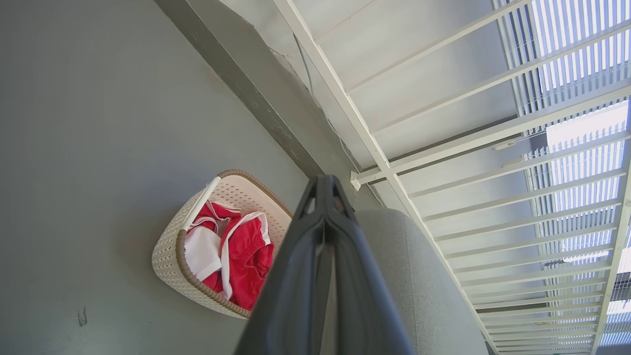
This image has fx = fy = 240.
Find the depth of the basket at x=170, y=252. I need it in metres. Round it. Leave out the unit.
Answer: 0.36
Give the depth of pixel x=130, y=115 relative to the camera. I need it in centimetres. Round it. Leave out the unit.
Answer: 48
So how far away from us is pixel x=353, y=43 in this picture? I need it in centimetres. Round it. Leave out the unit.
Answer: 96
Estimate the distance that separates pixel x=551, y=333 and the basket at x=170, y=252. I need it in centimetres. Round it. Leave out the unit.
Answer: 244
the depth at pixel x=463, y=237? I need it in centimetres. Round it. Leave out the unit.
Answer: 127
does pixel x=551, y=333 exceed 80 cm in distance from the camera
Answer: yes
